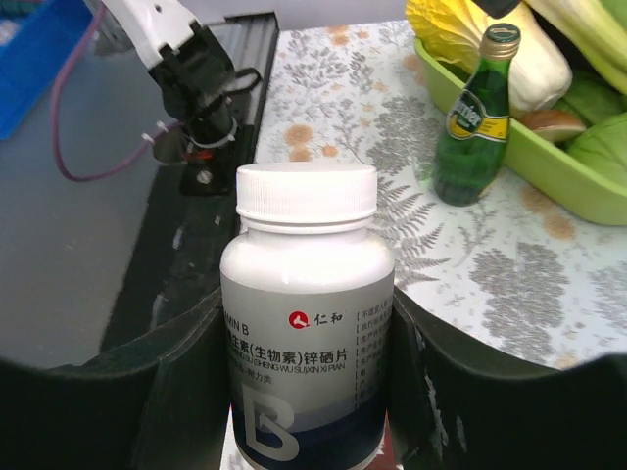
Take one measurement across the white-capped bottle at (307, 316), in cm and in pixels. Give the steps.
True span ≈ 4.5 cm
Edges: (225, 316), (390, 316)
Apparent span = 390 - 225 = 165 px
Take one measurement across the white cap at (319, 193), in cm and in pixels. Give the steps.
True span ≈ 3.6 cm
Edges: (237, 193), (376, 193)
Apparent span = 376 - 237 = 139 px
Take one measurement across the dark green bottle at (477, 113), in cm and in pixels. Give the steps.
True span ≈ 5.0 cm
Edges: (454, 105), (509, 124)
Apparent span = √((509 - 454)² + (124 - 105)²) = 58 px
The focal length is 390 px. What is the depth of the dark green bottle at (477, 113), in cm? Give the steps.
Distance from the camera = focal length · true span / apparent span = 390 · 5.0 / 58 = 33.6 cm
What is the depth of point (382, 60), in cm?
58.5
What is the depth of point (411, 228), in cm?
42.4
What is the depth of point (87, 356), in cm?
39.9
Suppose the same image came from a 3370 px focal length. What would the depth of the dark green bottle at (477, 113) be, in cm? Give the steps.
Distance from the camera = focal length · true span / apparent span = 3370 · 5.0 / 58 = 290.5 cm
